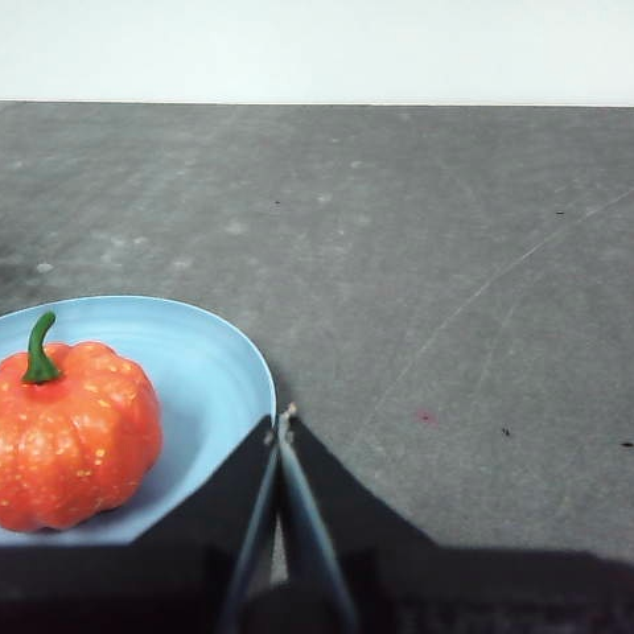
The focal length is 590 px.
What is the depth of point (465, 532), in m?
0.24
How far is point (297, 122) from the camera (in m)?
0.69
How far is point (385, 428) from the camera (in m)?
0.29
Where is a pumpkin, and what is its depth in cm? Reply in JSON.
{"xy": [56, 437], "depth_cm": 22.2}
